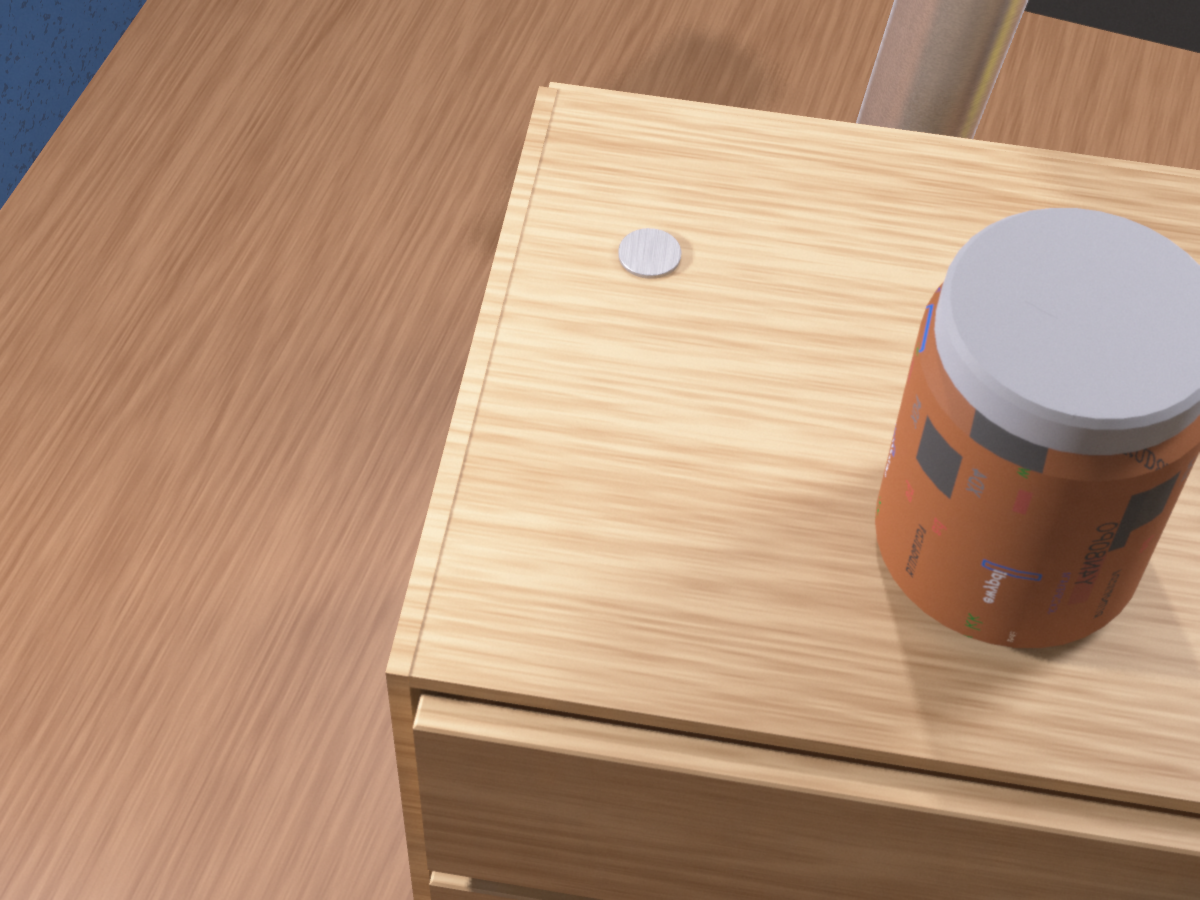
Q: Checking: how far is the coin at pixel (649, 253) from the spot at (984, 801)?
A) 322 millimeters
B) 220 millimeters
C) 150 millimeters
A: B
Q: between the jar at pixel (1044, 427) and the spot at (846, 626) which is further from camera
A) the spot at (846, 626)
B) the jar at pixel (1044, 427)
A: A
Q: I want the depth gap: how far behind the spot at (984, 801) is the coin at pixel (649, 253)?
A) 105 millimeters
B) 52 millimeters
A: A
